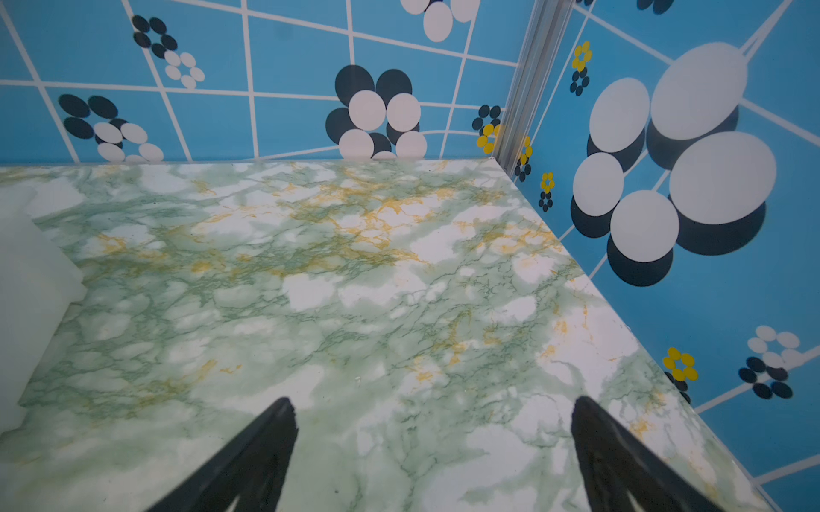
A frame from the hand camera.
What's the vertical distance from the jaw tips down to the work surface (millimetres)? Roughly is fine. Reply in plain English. The drop is 129mm.
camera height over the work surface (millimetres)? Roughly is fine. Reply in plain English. It's 230mm up.
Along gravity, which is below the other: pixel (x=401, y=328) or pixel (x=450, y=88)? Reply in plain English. It's pixel (x=401, y=328).
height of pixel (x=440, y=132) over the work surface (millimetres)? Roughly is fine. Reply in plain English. It's 21mm up.
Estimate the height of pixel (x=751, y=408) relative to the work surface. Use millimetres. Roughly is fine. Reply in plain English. Its height is 0mm.
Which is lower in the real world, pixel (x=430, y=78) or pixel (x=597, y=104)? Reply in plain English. It's pixel (x=430, y=78).
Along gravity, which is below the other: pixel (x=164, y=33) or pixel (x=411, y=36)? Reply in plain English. It's pixel (x=164, y=33).
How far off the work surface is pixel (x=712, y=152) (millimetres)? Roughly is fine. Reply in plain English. It's 147mm up.
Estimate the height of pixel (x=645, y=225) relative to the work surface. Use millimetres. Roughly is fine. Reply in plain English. It's 56mm up.
